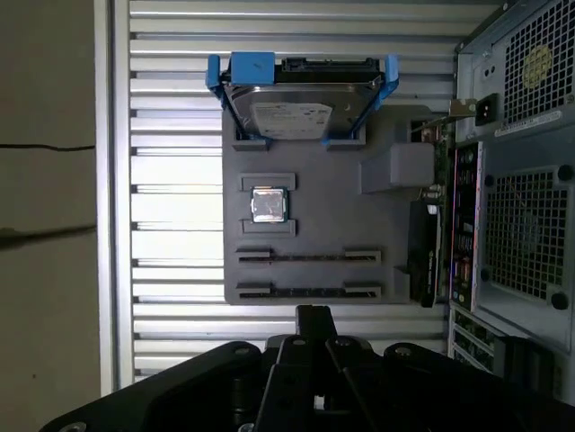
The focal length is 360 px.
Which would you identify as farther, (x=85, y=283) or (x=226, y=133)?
(x=85, y=283)

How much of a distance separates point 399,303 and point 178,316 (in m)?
0.24

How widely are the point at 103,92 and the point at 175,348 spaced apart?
0.28 meters

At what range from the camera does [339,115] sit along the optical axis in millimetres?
274

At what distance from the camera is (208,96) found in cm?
36.8

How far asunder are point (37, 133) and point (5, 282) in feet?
1.66

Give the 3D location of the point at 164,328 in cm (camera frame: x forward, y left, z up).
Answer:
(38.0, 13.2, -11.6)

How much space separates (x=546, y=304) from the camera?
9.21 inches

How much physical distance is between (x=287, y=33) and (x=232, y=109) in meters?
0.15

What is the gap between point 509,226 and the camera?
0.909ft

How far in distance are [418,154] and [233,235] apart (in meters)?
0.20

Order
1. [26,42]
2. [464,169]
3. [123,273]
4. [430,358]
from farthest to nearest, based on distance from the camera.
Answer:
[26,42] → [123,273] → [464,169] → [430,358]

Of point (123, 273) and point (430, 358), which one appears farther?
point (123, 273)

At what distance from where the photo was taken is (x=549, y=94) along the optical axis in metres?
0.26

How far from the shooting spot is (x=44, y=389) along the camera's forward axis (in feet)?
3.94

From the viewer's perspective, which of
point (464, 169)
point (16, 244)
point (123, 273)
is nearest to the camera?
point (464, 169)

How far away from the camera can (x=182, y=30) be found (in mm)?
365

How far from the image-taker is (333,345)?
113mm

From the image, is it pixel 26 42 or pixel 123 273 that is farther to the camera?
pixel 26 42

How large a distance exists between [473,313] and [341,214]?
0.15m

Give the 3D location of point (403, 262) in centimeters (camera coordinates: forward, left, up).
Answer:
(36.8, -12.0, -4.4)

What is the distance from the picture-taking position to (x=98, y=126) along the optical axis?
0.36 m

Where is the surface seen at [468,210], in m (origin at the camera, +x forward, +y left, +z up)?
(0.335, -0.171, 0.010)
